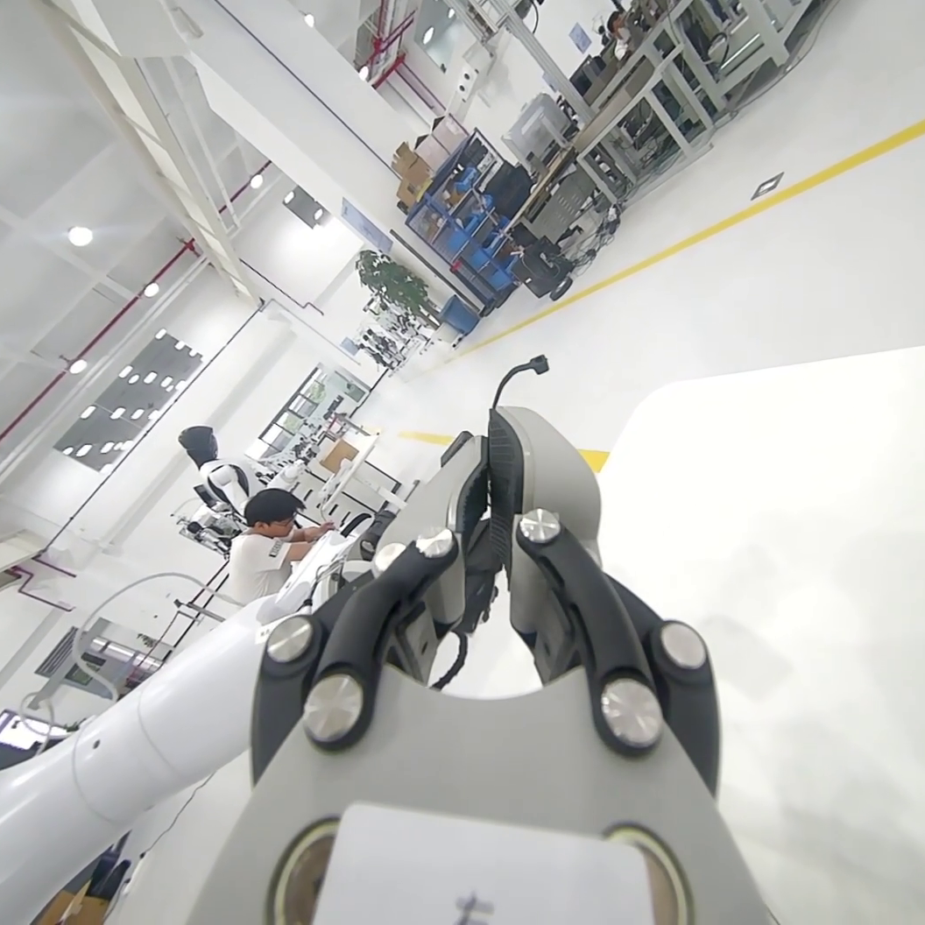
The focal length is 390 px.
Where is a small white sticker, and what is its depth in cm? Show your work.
Position in the image: (400, 865)
Edge pixels: (329, 864), (645, 864)
Size in pixels = 645 − 329 = 316 px
Physical size ≈ 3.6 cm
Distance from the camera = focal length × physical size / size in pixels = 390 × 3.6 / 316 = 4.4 cm
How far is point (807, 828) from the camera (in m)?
0.204
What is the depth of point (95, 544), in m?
5.365
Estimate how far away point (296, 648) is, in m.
0.067
